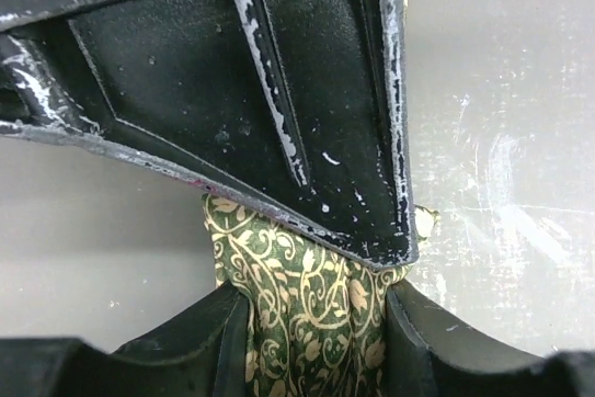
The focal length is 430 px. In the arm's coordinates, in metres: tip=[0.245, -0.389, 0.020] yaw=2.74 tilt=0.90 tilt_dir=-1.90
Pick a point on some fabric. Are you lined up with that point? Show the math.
Fabric: at (315, 352)
Spot straight below the gripper: (319, 266)
Error right in the image ≈ 0.003 m
Error up in the image ≈ -0.016 m
Image right, in the arm's axes = (cos(yaw), sin(yaw)) = (cos(2.74), sin(2.74)) = (-0.920, 0.391)
Image up, in the arm's axes = (-sin(yaw), cos(yaw)) = (-0.391, -0.920)
Move = error right · image right + error up · image up = 0.003 · (-0.920, 0.391) + (-0.016) · (-0.391, -0.920) = (0.003, 0.016) m
New position = tip + move = (0.245, -0.389) + (0.003, 0.016) = (0.248, -0.373) m
Length of the move = √(0.003² + 0.016²) = 0.016 m
Lined up (within 0.02 m)? 0.016 < 0.02, so yes
